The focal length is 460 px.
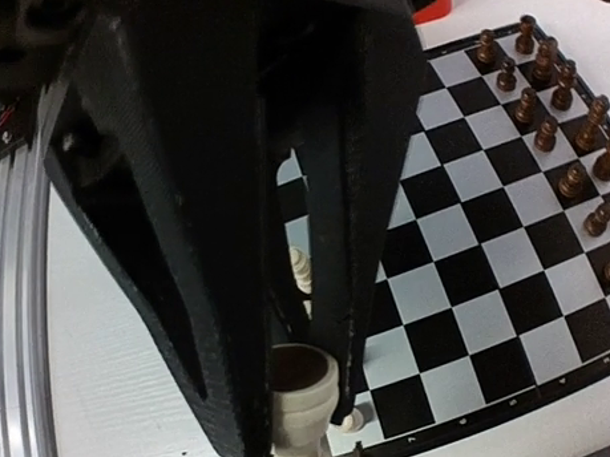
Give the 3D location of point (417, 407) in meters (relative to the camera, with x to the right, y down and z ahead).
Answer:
(0.067, 0.105, 0.249)

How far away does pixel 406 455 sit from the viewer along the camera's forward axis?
0.239 metres

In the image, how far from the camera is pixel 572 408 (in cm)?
23.3

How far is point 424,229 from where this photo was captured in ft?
0.956

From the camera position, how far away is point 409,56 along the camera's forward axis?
0.082 metres

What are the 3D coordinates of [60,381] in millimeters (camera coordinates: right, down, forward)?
(-209, 130, 337)

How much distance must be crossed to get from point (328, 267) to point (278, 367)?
0.021 metres

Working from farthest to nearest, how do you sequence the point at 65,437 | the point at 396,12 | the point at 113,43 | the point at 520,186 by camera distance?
the point at 65,437, the point at 520,186, the point at 396,12, the point at 113,43

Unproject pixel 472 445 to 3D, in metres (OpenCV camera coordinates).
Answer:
(0.102, 0.131, 0.243)

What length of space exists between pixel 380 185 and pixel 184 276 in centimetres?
3.9

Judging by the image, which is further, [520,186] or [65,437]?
[65,437]

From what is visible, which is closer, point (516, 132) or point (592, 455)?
point (592, 455)

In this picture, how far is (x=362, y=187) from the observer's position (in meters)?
0.080

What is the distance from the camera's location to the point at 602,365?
0.742 feet

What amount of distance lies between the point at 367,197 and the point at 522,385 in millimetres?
218

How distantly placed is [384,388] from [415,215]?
0.114m

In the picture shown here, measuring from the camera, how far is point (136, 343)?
0.332 metres

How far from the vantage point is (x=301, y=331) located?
0.333 feet

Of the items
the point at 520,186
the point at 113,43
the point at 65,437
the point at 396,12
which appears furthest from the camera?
the point at 65,437

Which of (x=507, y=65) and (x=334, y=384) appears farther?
(x=507, y=65)

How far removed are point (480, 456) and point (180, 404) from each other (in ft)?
0.679

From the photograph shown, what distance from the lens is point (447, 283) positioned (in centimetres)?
27.3

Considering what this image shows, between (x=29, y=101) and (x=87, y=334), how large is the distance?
322 mm
